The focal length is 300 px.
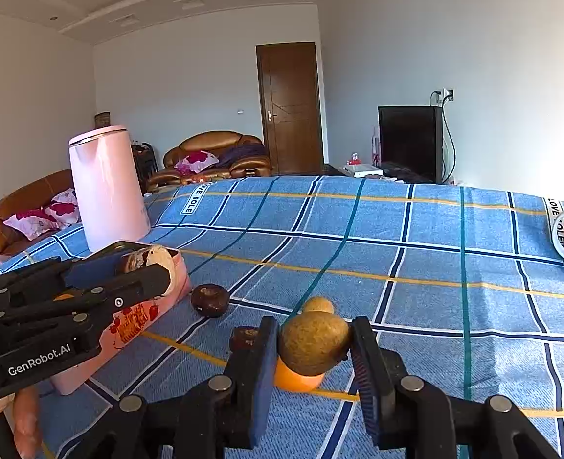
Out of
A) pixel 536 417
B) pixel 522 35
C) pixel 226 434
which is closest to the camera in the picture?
pixel 226 434

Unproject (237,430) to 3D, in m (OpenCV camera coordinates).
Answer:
(-0.012, 0.047, 0.060)

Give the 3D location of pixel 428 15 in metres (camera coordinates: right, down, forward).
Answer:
(0.869, -1.373, 1.372)

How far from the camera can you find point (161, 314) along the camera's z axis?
0.29 meters

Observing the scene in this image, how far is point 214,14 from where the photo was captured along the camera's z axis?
358.7 cm

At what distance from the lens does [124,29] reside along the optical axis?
3.36 m

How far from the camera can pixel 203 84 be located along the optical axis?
3.98m

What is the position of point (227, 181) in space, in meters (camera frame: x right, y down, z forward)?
(-0.106, -0.092, 0.573)

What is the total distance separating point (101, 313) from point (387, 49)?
2.61 meters

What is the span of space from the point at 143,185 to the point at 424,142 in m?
3.36

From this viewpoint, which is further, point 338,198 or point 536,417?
point 338,198

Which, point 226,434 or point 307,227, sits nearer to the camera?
point 226,434

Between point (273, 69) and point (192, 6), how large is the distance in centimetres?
160.7

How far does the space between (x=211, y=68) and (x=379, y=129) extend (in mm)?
3013

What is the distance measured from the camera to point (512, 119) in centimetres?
98.5

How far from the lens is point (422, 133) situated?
4.990ft

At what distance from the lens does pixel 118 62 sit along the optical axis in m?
3.62

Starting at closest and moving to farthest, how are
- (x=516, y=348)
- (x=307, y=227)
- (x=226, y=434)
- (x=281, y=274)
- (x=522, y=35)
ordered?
(x=226, y=434) → (x=516, y=348) → (x=281, y=274) → (x=307, y=227) → (x=522, y=35)

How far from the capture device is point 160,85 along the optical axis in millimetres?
3874

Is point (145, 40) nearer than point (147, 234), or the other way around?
point (147, 234)

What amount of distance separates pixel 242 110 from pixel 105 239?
13.533ft

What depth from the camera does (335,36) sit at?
323.8cm

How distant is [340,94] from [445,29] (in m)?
2.27
